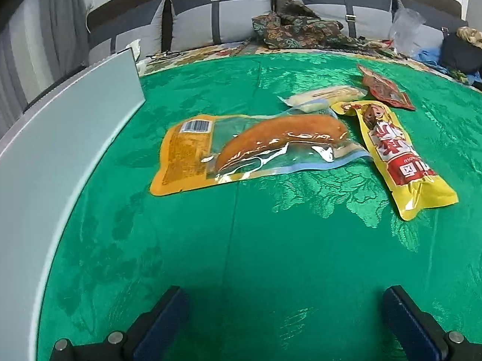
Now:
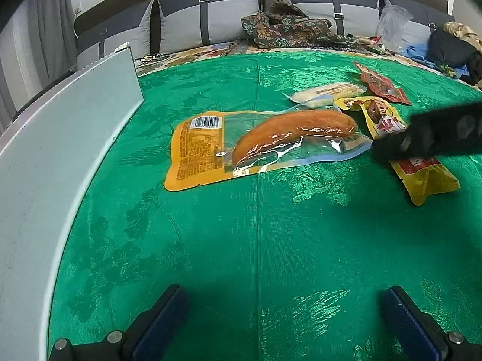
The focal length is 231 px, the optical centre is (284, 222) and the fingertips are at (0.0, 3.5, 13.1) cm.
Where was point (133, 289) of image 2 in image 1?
[113, 289]
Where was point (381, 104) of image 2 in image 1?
[378, 109]
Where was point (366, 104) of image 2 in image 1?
[363, 109]
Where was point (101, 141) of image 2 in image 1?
[99, 141]
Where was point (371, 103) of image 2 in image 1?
[368, 108]
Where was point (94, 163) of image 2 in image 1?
[91, 163]
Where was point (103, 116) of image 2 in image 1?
[102, 117]
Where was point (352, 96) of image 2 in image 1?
[351, 100]
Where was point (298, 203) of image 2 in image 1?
[276, 213]
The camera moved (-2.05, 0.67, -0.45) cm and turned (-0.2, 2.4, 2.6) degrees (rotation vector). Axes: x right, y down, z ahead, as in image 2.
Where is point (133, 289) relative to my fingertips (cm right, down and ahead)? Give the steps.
In image 1: (113, 289)
Lens distortion: too large to triangulate
Depth by eye ≈ 11.1 cm
Right of the camera ≈ -9.0 cm
Down from the camera ≈ 4.0 cm
From the fingertips = (right, down, depth) - fingertips = (-9.0, 4.0, 11.1) - (0.0, 3.5, 13.1) = (-9.0, 0.5, -2.0) cm
Would the fingertips close on that exact spot? no
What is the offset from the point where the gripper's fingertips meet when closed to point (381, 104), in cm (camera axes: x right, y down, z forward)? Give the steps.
In image 1: (378, 109)
Lens distortion: too large to triangulate
Depth by eye ≈ 19.5 cm
Right of the camera ≈ 9.7 cm
Down from the camera ≈ -11.9 cm
From the fingertips = (right, down, depth) - fingertips = (9.7, -11.9, 19.5) - (0.0, 3.5, 13.1) = (9.7, -15.4, 6.4) cm
Would the fingertips close on that exact spot? no
